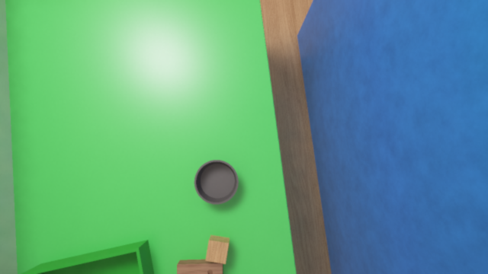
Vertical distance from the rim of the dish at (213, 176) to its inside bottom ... 0.041 meters
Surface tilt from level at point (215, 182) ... 0°
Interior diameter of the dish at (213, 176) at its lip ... 0.109 meters
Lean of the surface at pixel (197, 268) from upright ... 88°
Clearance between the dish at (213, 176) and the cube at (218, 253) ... 0.092 meters
